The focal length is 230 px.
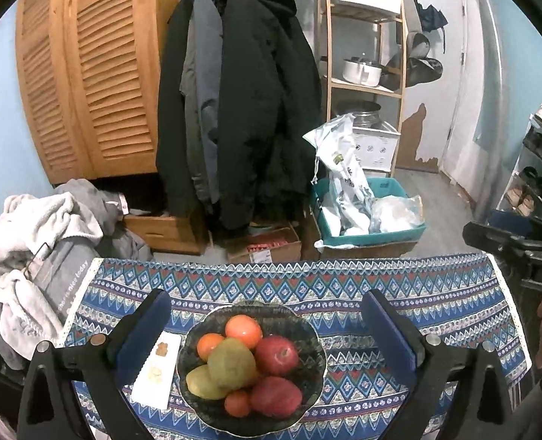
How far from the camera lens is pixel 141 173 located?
70.4 cm

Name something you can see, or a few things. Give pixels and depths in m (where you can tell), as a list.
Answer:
- large brownish-green pear (232, 363): 0.264 m
- white card (156, 372): 0.310 m
- smaller yellow-green pear (201, 382): 0.272 m
- dark glass bowl (314, 350)

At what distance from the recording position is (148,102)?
544mm

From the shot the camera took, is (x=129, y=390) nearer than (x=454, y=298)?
Yes

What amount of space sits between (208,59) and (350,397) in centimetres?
74.7

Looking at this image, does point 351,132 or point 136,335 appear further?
point 351,132

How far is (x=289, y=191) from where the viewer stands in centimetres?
70.0

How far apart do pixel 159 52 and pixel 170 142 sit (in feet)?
0.893

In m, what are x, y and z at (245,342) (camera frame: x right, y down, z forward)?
(-0.040, 0.198, 0.332)

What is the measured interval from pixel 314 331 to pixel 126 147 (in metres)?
0.770

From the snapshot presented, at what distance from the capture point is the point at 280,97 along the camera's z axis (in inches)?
20.97

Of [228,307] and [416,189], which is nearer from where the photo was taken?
[228,307]

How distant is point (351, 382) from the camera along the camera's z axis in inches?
11.64

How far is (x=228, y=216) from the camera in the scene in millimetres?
643

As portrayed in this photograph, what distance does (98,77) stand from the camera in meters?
0.466

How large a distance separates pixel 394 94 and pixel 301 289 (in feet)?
2.410

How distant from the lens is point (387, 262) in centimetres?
47.9

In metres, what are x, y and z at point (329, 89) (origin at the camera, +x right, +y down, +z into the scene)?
(0.196, -0.436, 0.664)
